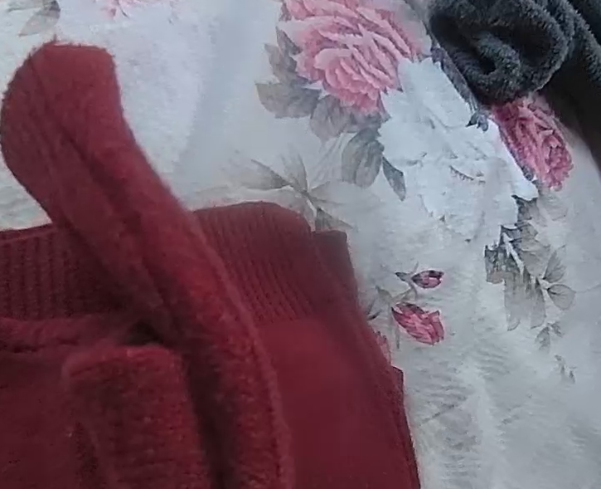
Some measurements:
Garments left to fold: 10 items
Input: How far into the scene is the dark grey fleece garment at (559, 11), counting from the camera?
Output: Approximately 16.3 in
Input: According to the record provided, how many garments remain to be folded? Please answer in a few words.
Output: 10 items
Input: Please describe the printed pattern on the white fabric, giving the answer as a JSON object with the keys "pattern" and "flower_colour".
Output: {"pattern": "floral", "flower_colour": "pink"}
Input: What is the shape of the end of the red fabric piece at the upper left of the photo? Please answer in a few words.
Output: Rounded
Input: what is distance of pixel (213, 482) to the camera
Output: Approximately 3.1 in
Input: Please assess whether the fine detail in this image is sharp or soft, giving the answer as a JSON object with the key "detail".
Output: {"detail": "soft"}
